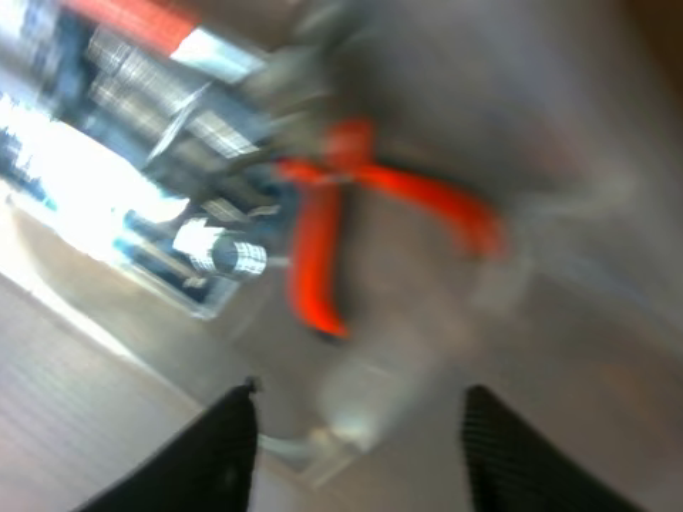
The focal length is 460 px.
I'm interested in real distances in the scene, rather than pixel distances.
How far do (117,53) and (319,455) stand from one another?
19.4 cm

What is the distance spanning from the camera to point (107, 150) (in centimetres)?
17.8

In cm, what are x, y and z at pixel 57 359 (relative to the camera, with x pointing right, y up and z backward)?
(-12.4, -4.5, -20.4)

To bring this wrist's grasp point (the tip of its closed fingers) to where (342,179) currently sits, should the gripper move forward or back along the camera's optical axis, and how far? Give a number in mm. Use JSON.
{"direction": "forward", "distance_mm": 89}

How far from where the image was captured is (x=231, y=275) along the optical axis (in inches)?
7.69

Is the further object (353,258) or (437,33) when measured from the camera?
(353,258)

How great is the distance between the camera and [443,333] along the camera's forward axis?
0.209m

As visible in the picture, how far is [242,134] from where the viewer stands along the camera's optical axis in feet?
0.583

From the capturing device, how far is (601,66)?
176mm

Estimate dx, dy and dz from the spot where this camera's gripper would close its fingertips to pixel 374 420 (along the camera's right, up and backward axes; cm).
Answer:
(1.3, -4.5, -12.7)

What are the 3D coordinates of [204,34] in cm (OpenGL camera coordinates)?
(-4.9, 7.9, -16.6)

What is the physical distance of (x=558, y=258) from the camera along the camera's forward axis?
200 mm

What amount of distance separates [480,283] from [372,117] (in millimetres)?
86

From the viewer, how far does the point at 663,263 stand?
20.3 centimetres

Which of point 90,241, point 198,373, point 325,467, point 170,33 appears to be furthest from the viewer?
point 325,467

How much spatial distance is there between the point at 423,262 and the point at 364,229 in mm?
29

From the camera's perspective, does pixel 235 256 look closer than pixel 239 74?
No

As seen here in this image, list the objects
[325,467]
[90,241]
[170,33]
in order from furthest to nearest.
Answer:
[325,467]
[90,241]
[170,33]

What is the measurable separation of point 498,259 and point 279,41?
0.125 m

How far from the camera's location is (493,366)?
216 millimetres

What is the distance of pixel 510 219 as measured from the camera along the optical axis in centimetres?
19.3

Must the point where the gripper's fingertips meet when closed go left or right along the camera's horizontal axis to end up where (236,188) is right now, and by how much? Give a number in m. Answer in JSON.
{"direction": "left", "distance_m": 0.044}

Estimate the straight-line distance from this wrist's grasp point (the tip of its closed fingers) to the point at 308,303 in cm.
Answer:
10.7

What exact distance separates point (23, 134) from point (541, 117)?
0.198m

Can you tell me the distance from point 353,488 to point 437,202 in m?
0.152

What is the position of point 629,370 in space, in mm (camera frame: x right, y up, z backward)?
(142, -56, -220)

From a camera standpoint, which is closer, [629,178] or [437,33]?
[437,33]
